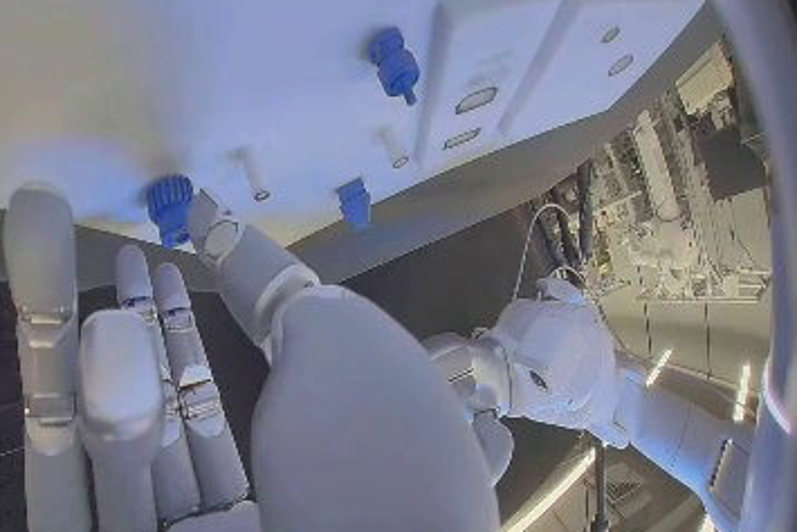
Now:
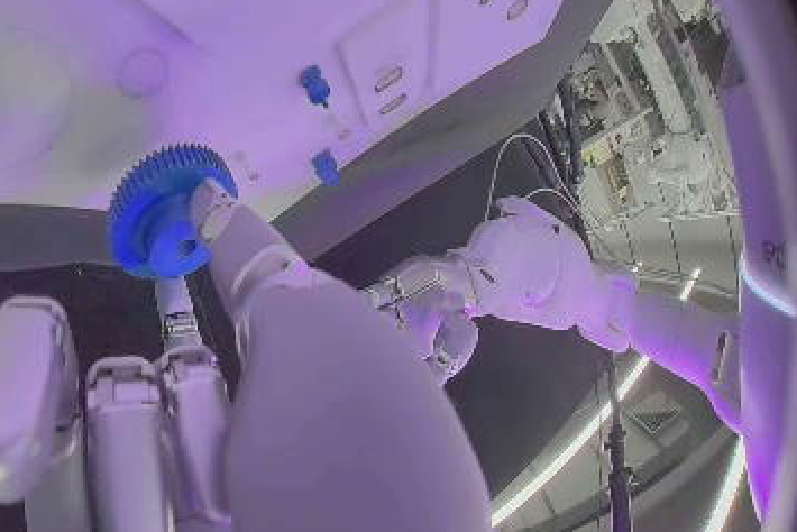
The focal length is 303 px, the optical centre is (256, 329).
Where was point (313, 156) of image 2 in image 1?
[341, 183]
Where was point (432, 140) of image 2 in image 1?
[465, 193]
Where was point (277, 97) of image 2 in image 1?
[330, 69]
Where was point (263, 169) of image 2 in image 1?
[278, 185]
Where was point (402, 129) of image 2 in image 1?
[447, 173]
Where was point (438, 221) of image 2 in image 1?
[441, 279]
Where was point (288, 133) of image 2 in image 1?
[326, 138]
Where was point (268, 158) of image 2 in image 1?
[288, 170]
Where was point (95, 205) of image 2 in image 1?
[5, 193]
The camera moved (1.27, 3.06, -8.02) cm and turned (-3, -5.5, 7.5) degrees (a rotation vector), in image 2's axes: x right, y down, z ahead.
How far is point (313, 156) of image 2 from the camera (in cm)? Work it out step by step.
In image 1: (341, 183)
Lens distortion: too large to triangulate
Depth ≈ 25.9 cm
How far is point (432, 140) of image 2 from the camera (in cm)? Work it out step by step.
In image 1: (465, 193)
Lens distortion: too large to triangulate
Depth ≈ 33.7 cm
